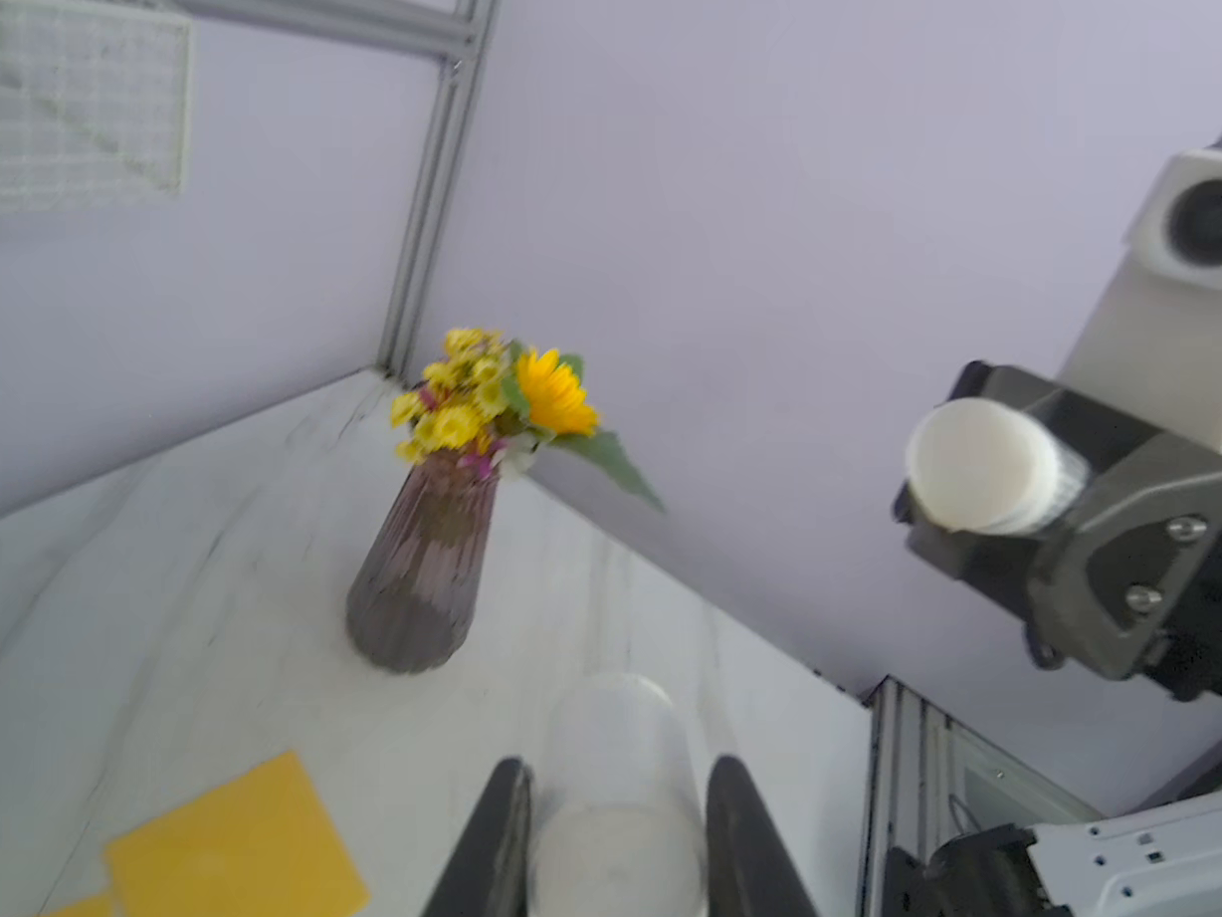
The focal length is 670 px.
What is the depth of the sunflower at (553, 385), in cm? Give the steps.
Real size ≈ 5.6 cm
Edges: (544, 355), (568, 434)
Apparent size = √((568 − 544)² + (434 − 355)²) = 83 px
Depth = focal length × real size / apparent size = 670 × 5.6 / 83 = 45.2 cm
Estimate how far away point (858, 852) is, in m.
0.584
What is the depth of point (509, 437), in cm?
44.9
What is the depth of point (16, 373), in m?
0.496
